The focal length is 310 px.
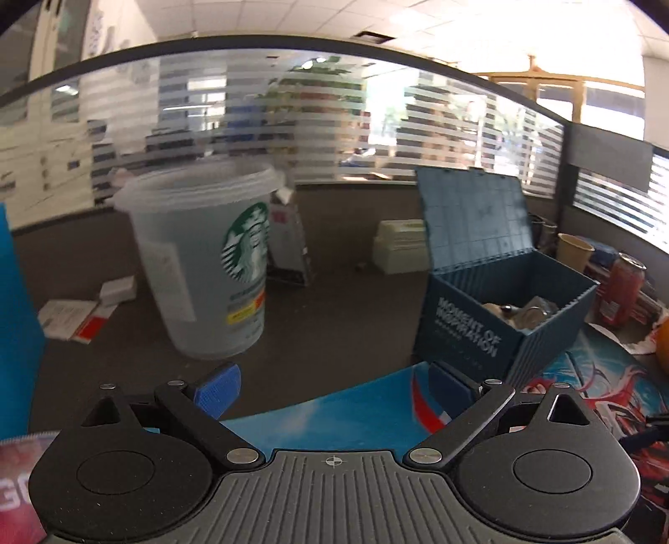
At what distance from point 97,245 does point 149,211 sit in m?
0.246

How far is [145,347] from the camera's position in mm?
302

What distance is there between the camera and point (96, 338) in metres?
0.300

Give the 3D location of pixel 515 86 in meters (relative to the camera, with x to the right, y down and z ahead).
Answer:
(2.535, -2.871, 3.209)

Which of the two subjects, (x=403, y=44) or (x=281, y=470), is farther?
(x=403, y=44)

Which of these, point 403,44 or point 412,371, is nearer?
point 412,371

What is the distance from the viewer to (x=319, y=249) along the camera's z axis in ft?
1.583

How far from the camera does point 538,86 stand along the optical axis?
287.3 cm

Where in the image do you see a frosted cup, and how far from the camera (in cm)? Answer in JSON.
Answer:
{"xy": [200, 260], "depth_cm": 23.8}

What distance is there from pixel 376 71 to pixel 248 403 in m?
0.465

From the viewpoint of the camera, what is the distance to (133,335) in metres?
0.316

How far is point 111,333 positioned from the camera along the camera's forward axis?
1.025 ft

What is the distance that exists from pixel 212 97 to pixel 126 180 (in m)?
0.163

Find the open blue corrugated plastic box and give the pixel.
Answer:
(501, 317)

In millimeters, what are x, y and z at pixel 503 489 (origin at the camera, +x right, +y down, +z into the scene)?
(31, 37, 43)

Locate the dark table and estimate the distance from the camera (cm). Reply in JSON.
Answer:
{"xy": [334, 317], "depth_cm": 38.0}

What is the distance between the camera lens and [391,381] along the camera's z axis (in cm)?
28.6

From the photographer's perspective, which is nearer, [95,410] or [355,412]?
[95,410]

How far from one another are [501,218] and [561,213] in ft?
1.717

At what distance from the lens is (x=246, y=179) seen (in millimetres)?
227
